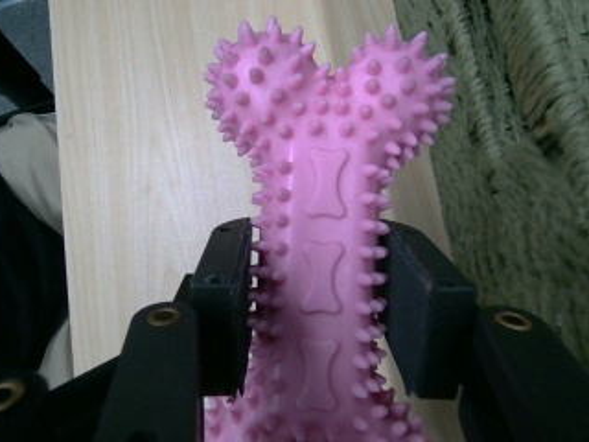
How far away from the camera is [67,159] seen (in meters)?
0.259

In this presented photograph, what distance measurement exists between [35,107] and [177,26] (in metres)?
0.236

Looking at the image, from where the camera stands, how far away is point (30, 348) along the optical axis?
325 mm

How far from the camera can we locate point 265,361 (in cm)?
7.7

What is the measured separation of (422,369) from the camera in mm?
71

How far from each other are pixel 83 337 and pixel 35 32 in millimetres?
1188

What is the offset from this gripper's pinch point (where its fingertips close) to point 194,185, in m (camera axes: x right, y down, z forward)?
(-0.065, -0.029, 0.132)

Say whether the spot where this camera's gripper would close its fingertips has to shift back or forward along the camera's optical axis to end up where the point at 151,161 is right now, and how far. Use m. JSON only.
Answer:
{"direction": "forward", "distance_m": 0.139}

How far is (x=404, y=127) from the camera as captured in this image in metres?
0.081

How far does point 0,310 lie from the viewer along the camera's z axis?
31.7 cm

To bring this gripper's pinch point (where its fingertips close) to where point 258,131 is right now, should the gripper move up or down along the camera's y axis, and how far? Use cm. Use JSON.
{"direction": "up", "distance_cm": 2.5}

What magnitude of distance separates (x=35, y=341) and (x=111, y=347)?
149 millimetres

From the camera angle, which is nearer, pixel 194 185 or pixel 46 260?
pixel 194 185

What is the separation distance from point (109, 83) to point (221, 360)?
25.6 cm

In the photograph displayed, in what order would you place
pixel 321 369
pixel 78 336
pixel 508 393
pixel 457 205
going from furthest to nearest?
pixel 78 336, pixel 457 205, pixel 321 369, pixel 508 393

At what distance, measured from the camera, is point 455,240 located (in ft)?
0.697

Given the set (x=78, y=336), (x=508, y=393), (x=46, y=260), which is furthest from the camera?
(x=46, y=260)

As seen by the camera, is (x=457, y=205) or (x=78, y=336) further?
(x=78, y=336)

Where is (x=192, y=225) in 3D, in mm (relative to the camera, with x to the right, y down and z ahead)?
(-62, 3, 240)

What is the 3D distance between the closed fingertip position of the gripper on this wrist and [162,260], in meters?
0.152

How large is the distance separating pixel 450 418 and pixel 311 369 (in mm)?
167

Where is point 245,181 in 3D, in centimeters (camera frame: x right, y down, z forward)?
(-3.0, -2.4, 24.0)

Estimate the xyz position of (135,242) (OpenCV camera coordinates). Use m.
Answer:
(-0.099, 0.013, 0.243)

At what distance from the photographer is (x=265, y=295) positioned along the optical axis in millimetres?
79

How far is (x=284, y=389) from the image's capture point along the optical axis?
75 mm

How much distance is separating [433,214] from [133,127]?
0.636 ft

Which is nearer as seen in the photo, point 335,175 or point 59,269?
point 335,175
